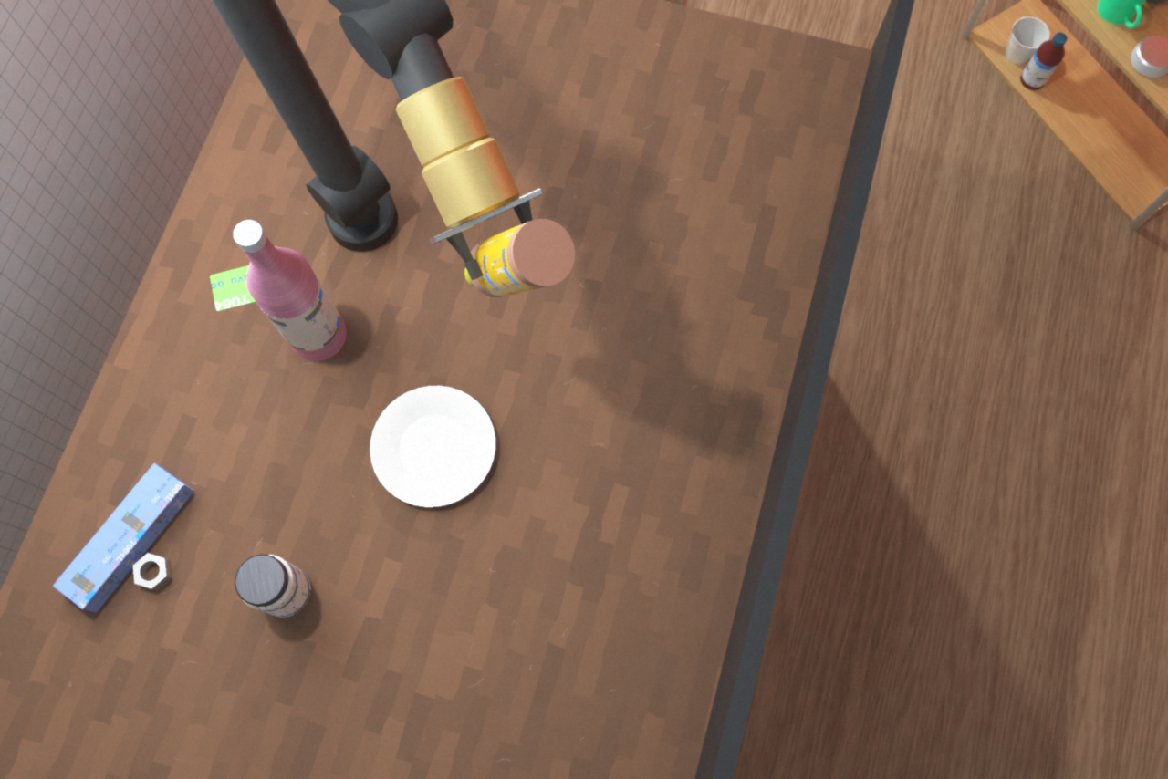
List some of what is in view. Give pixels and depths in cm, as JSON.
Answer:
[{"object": "box", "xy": [123, 539], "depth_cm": 129.0}, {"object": "jar", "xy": [272, 585], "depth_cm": 120.2}]

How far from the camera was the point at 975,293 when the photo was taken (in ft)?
7.93

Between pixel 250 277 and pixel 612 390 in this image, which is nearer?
pixel 250 277

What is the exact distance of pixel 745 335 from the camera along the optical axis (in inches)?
55.31

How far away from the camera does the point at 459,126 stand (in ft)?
3.26

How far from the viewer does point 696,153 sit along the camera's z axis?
1490 millimetres

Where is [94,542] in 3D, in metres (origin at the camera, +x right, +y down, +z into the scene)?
(-0.597, 0.186, 1.289)

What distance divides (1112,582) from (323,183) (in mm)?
1811

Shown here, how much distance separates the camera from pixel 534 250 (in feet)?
3.16

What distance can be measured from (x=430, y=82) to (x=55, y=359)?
3.375 ft

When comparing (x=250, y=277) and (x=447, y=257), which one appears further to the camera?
(x=447, y=257)

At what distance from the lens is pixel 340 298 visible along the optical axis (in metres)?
1.43

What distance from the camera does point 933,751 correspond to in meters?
2.11

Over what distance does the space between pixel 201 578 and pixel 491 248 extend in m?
0.61

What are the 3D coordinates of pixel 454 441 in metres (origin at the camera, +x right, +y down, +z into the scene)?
(-0.166, 0.067, 1.359)

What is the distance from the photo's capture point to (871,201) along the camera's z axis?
2.49m

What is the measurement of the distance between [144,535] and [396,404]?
0.34 metres
